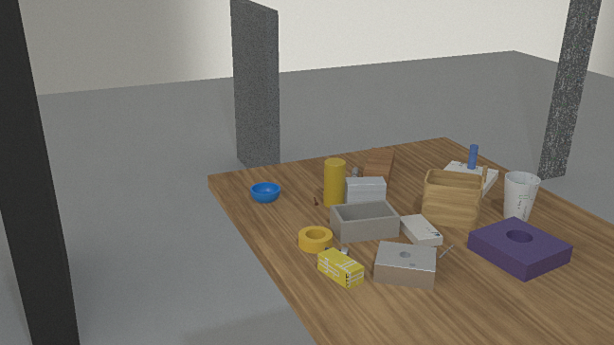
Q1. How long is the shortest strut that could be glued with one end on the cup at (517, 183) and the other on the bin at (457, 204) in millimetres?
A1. 35 millimetres

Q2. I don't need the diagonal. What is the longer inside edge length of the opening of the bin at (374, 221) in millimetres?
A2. 87 millimetres

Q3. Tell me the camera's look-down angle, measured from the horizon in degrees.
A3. 23°

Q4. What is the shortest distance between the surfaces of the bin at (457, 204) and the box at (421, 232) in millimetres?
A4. 5 millimetres

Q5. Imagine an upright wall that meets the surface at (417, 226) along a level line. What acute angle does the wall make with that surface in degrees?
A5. 90°

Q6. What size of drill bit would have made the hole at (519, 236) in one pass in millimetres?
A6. 40 millimetres

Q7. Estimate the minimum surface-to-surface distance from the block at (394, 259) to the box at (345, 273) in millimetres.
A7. 14 millimetres

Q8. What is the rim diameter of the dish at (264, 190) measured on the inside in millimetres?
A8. 48 millimetres

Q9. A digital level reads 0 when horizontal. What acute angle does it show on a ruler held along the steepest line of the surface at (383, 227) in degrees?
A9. 90°

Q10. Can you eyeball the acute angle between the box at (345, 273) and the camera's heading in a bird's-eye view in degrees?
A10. 38°

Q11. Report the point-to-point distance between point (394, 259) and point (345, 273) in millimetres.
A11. 77 millimetres

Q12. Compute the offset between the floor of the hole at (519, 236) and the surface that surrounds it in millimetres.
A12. 13 millimetres

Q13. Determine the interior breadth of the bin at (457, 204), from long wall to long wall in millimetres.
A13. 64 millimetres

